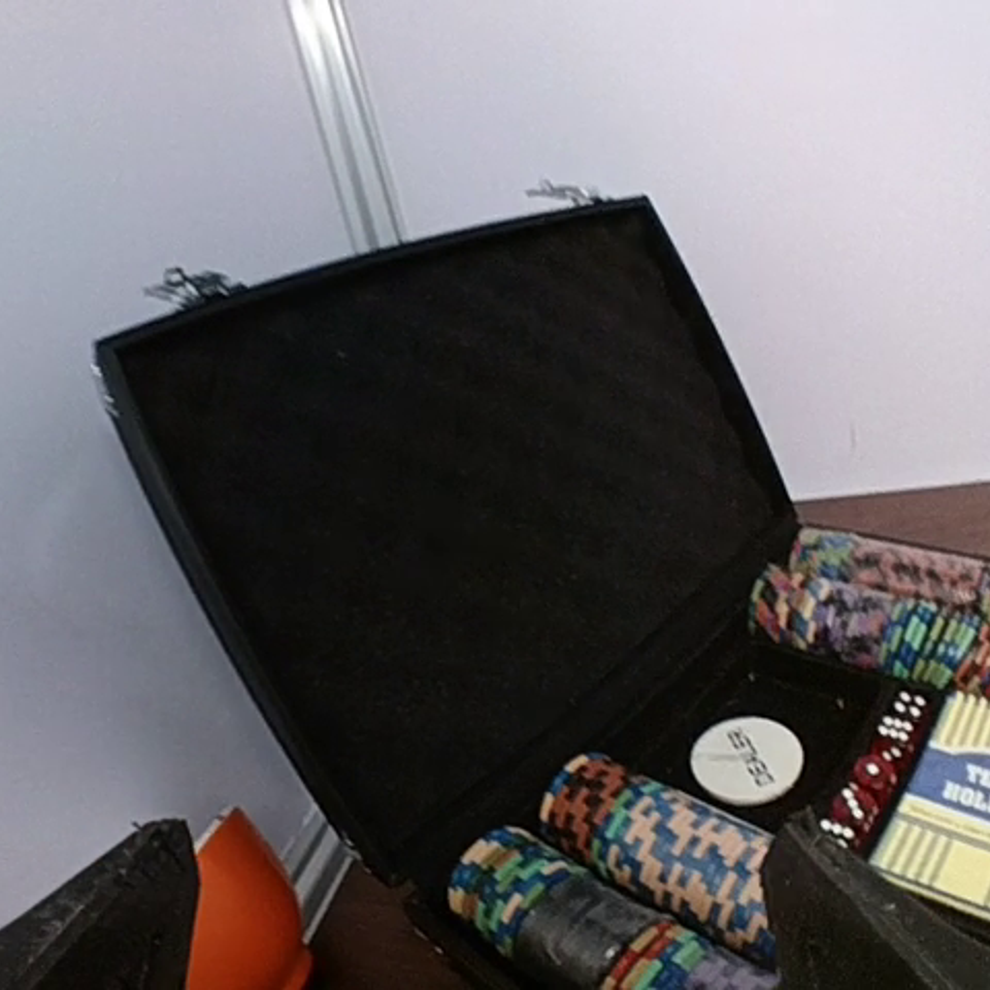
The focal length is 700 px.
Q1. How far must the fingertips go to be at the white dealer disc at pixel (749, 757)? Reply in plain English.
A1. The Euclidean distance from the gripper fingertips to the white dealer disc at pixel (749, 757) is 8.1 inches.

Q2. How far to go forward till I'm level with the black case at pixel (460, 475)? Reply in plain English.
A2. The forward offset of the black case at pixel (460, 475) from the gripper's fingertips along the gripper's axis is 7.2 inches.

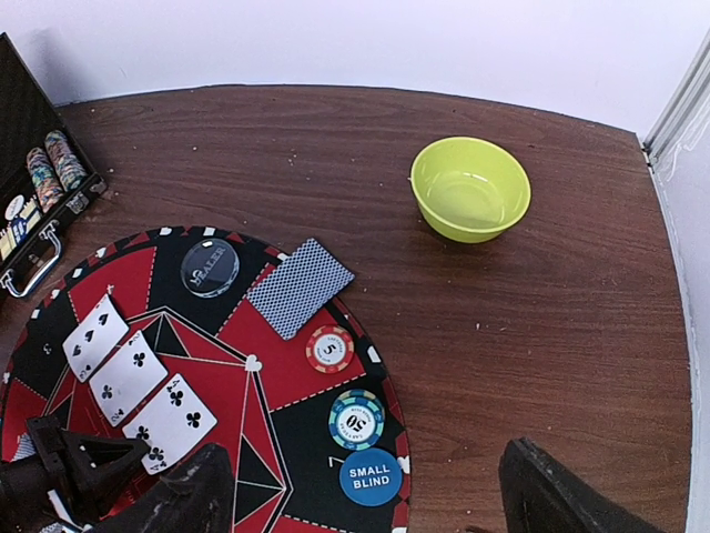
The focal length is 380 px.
Q3. How far must the fingertips go to be at the white-faced playing card at pixel (134, 371)? Reply in plain English.
A3. The Euclidean distance from the gripper fingertips to the white-faced playing card at pixel (134, 371) is 12.2 inches.

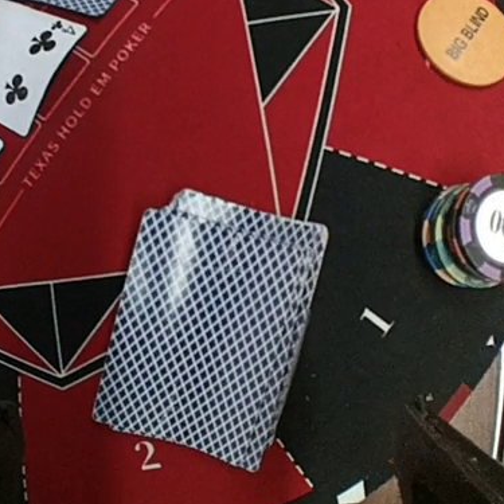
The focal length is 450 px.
Q4. How far must the fingertips go to be at the orange disc at pixel (465, 35)? Reply in plain English.
A4. The Euclidean distance from the gripper fingertips to the orange disc at pixel (465, 35) is 7.3 inches.

